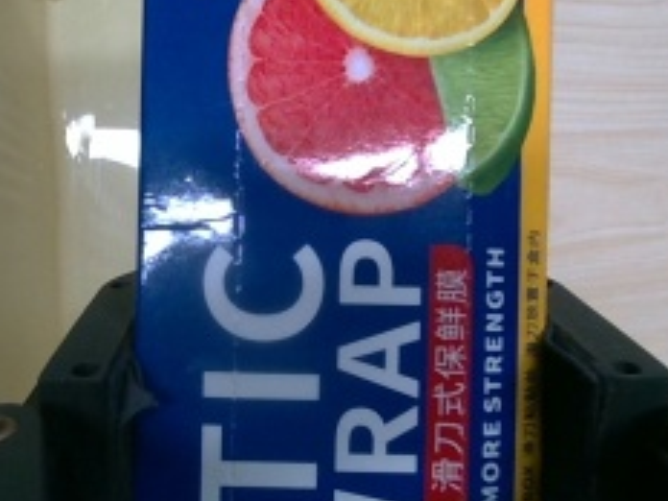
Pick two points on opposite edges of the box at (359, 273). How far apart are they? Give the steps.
Physical size ≈ 5.3 cm
Edge pixels: (139, 269), (542, 277)
Size in pixels = √((542 - 139)² + (277 - 269)²) = 403 px
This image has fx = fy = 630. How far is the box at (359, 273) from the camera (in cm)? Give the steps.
Depth = focal length × physical size / size in pixels = 630 × 5.3 / 403 = 8.3 cm
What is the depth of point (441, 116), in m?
0.082
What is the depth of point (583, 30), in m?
0.373
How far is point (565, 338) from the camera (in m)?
0.081
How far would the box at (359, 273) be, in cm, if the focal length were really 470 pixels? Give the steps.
Depth = focal length × physical size / size in pixels = 470 × 5.3 / 403 = 6.2 cm
